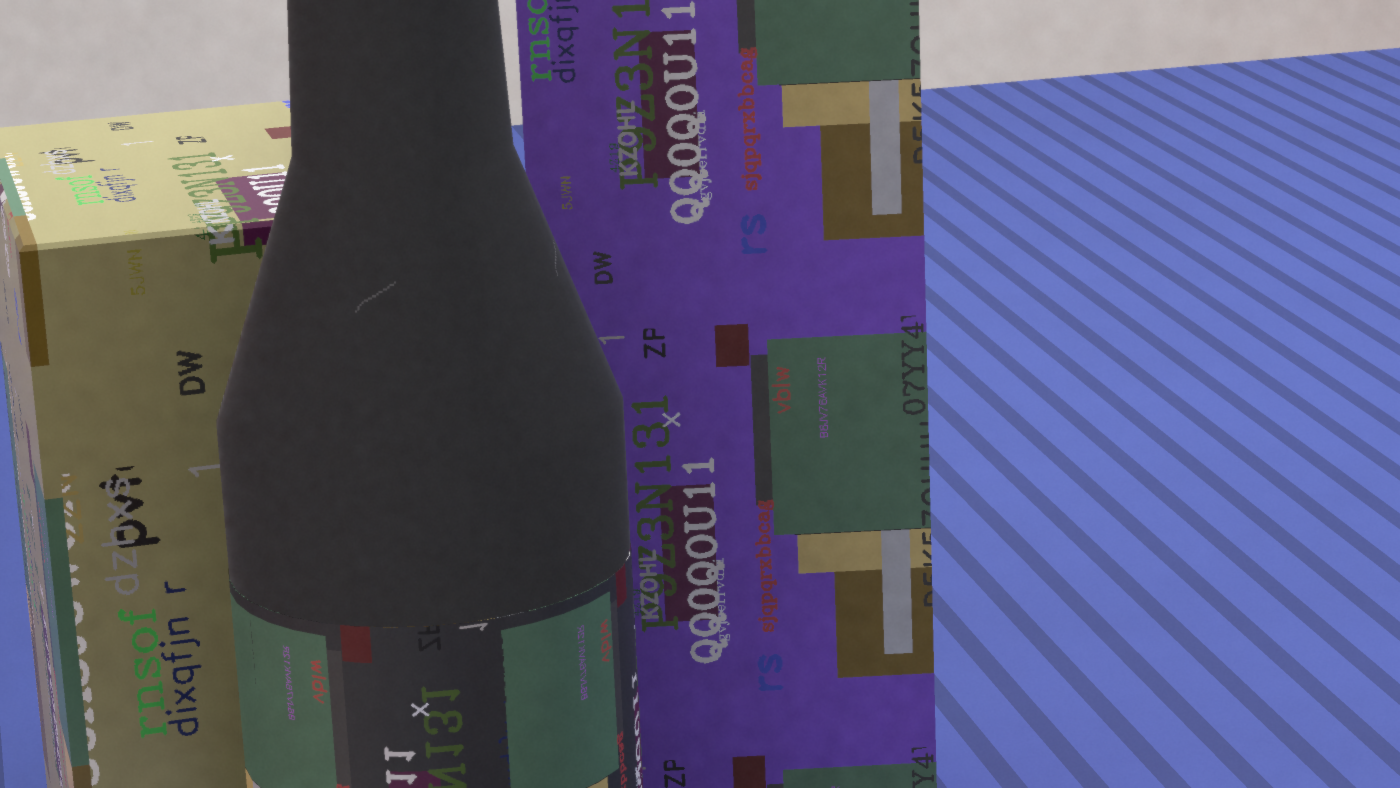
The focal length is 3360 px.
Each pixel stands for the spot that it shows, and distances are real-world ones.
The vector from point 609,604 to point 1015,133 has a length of 828 mm.
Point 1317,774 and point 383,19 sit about 317 mm from each other.
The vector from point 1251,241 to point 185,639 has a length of 653 mm.
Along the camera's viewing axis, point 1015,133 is 1297 mm out.
